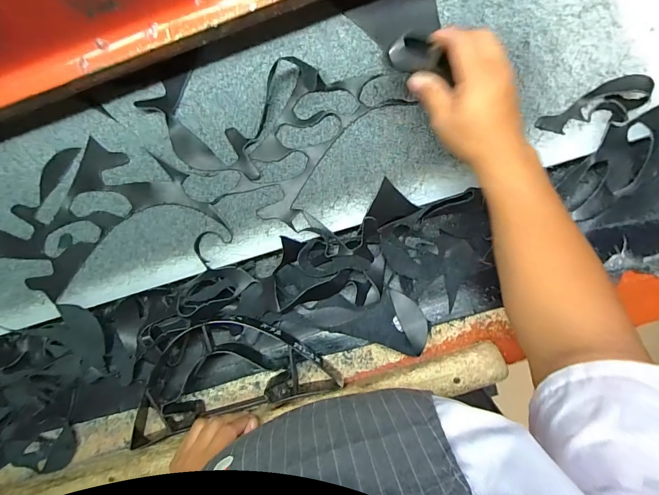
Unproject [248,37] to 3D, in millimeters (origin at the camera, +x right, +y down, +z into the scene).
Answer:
(-95, -246, 424)

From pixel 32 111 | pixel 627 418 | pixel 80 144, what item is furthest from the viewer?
pixel 80 144

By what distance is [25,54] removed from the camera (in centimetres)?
35.0

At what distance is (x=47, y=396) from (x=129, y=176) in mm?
310

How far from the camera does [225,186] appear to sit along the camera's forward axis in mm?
438

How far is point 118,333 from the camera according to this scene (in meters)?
0.463

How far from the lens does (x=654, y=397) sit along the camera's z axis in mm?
245

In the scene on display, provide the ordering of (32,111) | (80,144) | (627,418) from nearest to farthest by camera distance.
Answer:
(627,418) → (32,111) → (80,144)

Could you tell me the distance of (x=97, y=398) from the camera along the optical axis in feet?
1.526

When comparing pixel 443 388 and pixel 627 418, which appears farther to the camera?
pixel 443 388

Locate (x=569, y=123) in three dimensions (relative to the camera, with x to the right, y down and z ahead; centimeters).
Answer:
(27.7, -14.2, 41.5)

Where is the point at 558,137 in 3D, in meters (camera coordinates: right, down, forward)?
(0.264, -0.127, 0.416)

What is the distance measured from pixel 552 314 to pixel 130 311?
19.11 inches

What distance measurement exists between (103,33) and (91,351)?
36.6 cm

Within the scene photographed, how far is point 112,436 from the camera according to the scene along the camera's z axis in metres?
0.464

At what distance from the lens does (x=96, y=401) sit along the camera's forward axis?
46.5 centimetres

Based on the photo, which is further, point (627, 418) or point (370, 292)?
point (370, 292)

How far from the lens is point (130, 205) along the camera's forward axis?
443 millimetres

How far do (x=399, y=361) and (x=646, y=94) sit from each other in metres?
0.406

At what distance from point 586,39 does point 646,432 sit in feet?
1.334

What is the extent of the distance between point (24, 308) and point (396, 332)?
0.458 m

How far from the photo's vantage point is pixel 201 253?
0.436 m
